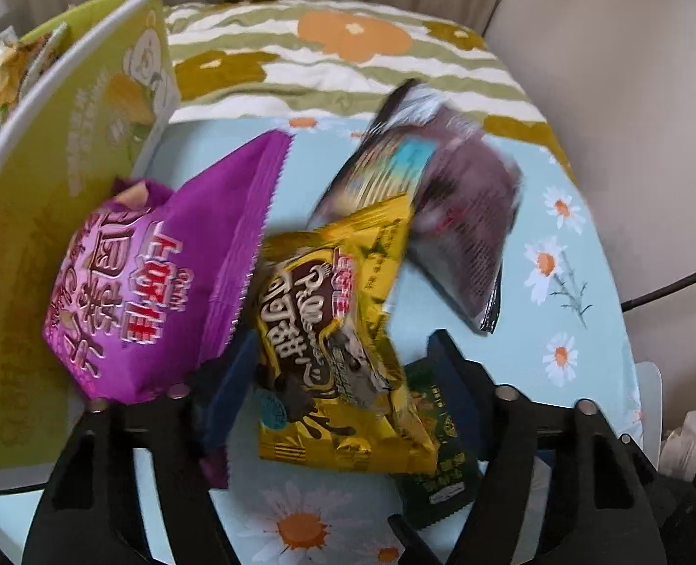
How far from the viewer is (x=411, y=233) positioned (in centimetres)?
13.7

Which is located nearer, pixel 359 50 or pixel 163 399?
pixel 163 399

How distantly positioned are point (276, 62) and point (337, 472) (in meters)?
0.676

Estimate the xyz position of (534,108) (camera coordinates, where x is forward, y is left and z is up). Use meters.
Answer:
(0.560, -0.479, 0.427)

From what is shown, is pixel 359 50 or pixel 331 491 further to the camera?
pixel 359 50

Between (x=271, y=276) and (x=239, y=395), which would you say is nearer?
(x=239, y=395)

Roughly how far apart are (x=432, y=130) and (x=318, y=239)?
0.075 meters

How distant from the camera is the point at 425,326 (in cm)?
16.9

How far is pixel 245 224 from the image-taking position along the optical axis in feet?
0.337

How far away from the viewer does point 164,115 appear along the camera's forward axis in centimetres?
18.1

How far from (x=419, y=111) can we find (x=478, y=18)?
126.4cm

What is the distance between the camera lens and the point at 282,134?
0.112m

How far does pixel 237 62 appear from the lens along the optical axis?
473 mm

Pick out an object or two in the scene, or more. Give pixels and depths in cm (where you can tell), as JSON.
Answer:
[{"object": "yellow-green cardboard box", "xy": [52, 200]}, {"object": "cable", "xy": [676, 285]}, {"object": "dark maroon bag", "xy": [447, 200], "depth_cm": 12.5}, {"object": "striped floral cushion", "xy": [344, 55], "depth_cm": 54.7}, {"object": "yellow chocolate snack bag", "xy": [339, 333], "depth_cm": 10.9}, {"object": "dark green cracker packet", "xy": [437, 445]}]

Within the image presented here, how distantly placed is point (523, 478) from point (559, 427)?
0.026 m

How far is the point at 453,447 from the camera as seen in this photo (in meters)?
0.137

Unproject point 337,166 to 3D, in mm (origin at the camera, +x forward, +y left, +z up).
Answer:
(205, 8, 83)

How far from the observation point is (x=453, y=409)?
0.294 ft
